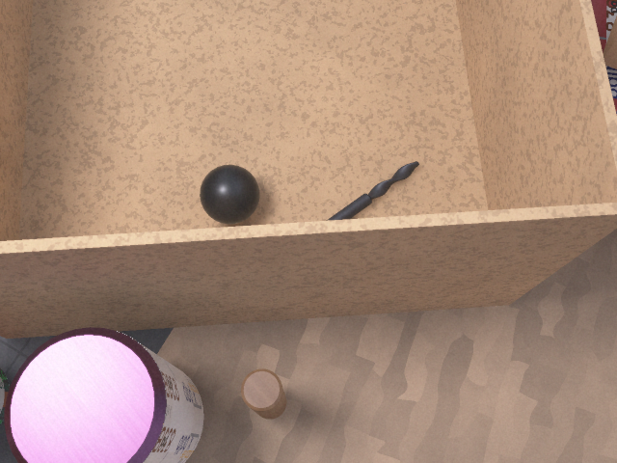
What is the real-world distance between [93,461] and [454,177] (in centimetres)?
27.4

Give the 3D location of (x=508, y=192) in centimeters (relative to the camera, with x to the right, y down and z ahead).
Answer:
(11.3, -2.2, 39.2)

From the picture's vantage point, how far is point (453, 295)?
0.380 metres

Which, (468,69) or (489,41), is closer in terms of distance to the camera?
(489,41)

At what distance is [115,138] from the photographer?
44.7cm

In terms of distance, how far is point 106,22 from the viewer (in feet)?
1.553

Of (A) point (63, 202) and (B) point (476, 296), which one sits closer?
(B) point (476, 296)

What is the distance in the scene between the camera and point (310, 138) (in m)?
0.448

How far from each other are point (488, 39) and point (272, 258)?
8.54 inches

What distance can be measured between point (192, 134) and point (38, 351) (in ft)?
0.650

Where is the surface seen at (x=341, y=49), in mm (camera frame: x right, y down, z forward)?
(22, -122, 468)

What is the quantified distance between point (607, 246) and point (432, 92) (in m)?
0.148

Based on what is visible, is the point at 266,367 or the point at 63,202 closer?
the point at 266,367

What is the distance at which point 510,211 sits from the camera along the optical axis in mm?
257

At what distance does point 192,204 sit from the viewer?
43.4 centimetres

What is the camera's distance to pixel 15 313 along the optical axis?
34.8 centimetres

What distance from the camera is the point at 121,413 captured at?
281 millimetres
